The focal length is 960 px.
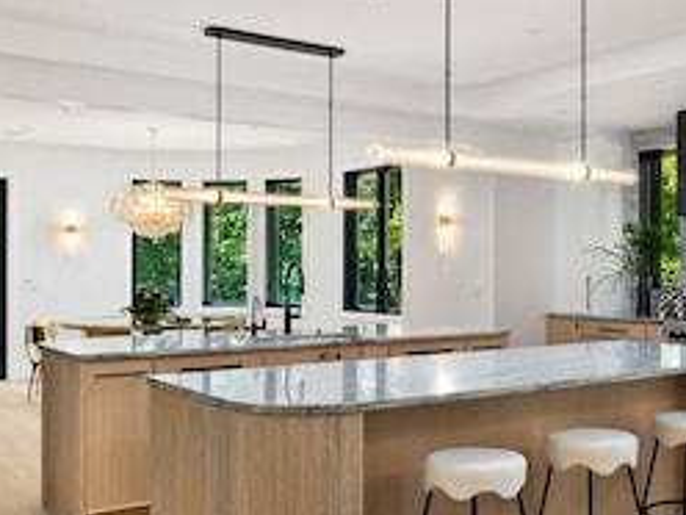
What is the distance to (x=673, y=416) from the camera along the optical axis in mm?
4052

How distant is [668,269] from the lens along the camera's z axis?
27.3ft

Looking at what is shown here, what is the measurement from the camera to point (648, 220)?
28.9 ft

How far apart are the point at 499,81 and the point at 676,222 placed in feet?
7.03

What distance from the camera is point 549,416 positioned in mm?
4163

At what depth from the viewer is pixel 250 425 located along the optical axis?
3263 mm

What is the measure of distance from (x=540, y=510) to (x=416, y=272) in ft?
16.0

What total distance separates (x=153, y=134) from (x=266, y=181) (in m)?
1.69

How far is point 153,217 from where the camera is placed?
929 centimetres

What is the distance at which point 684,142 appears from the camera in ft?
24.7

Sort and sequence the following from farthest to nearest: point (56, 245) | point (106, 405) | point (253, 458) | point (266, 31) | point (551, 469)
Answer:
point (56, 245), point (266, 31), point (106, 405), point (551, 469), point (253, 458)

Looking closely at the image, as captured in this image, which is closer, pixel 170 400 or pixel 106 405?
pixel 170 400

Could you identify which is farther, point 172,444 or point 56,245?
point 56,245

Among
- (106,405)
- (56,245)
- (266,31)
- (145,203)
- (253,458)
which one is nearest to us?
(253,458)

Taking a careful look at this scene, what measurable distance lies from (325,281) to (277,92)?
308 cm

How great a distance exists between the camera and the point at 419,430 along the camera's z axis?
3.81 metres

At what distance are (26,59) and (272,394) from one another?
3786 millimetres

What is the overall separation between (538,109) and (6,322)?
6710 mm

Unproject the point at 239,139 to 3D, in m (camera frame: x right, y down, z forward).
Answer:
(-1.11, -1.31, 10.84)

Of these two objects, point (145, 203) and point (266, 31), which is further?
point (145, 203)

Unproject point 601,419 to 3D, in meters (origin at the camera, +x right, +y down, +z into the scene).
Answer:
(1.18, 0.74, 4.34)

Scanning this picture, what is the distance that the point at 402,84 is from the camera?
25.6 feet

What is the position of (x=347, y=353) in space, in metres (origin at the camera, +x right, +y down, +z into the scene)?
(0.04, 0.57, 6.01)
